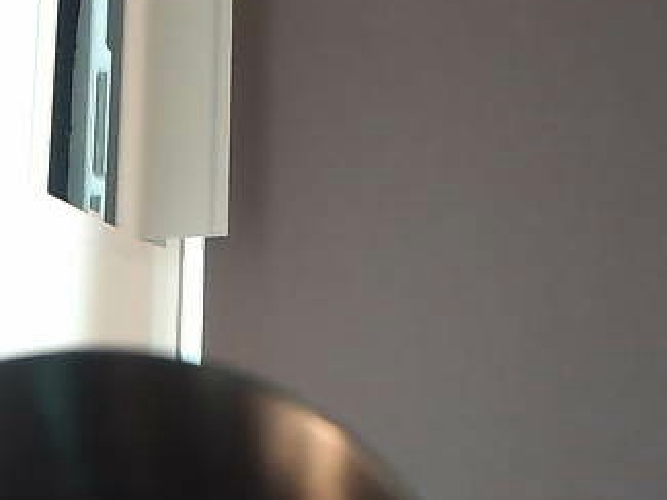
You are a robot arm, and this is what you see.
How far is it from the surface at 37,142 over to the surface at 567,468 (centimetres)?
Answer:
30.8 cm
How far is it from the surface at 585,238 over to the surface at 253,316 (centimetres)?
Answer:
18.9 cm
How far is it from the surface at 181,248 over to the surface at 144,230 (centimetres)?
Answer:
4.6 cm
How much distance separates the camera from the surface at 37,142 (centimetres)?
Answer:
46.1 cm
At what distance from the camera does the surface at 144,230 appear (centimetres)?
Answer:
54.5 cm
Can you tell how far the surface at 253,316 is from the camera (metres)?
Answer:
0.550 m
